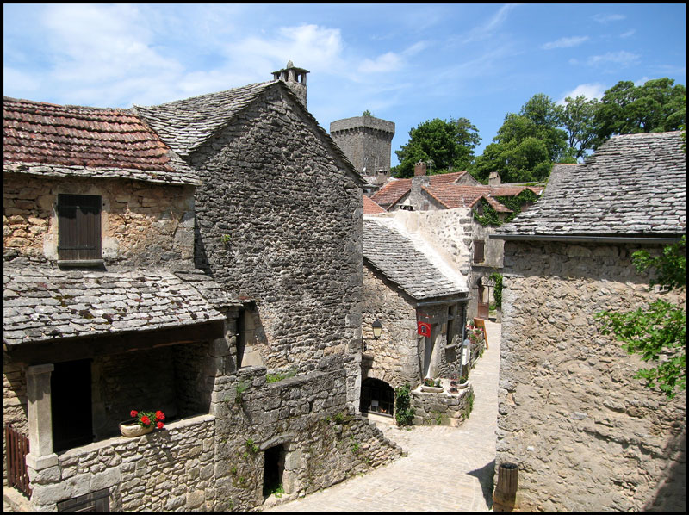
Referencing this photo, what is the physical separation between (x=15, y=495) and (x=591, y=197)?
9892mm

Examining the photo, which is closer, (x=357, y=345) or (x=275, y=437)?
(x=275, y=437)

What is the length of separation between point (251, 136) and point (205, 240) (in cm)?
250

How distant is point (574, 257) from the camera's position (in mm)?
8797

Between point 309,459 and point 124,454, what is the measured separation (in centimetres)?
418

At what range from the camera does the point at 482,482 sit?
436 inches

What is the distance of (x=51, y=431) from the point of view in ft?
23.3

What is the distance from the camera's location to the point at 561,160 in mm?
55625

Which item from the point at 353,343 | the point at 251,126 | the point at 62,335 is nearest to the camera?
the point at 62,335

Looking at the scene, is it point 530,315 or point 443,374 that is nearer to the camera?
point 530,315

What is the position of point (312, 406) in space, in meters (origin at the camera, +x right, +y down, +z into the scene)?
(-0.66, 3.04, 11.01)

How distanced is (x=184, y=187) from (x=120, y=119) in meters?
2.19

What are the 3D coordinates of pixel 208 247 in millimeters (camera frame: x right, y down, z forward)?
(-2715, -198, 10828)

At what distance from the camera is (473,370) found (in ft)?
68.2

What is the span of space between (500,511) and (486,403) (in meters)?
8.17

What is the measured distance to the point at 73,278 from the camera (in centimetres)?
834

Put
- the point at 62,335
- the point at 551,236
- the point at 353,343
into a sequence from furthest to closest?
the point at 353,343, the point at 551,236, the point at 62,335

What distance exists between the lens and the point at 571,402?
8758 mm

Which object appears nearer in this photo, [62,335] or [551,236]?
[62,335]

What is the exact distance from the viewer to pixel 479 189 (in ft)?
101

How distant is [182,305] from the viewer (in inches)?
342

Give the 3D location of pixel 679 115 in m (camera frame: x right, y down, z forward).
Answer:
(23.68, -10.03, 38.28)

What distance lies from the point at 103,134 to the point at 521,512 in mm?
9850
